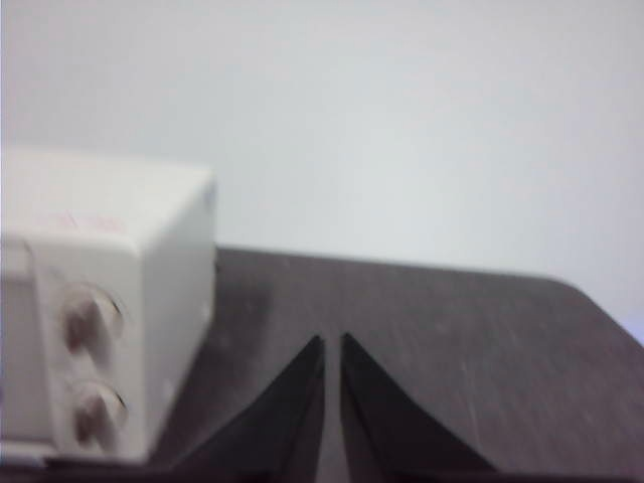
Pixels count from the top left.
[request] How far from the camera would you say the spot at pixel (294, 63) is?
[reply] 67.4 cm
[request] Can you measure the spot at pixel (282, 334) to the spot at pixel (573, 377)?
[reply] 35.6 cm
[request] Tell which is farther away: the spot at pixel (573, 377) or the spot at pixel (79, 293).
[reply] The spot at pixel (573, 377)
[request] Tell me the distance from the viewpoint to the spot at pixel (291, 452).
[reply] 7.5 cm
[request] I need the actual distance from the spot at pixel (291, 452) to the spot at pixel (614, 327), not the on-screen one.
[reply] 75.5 cm
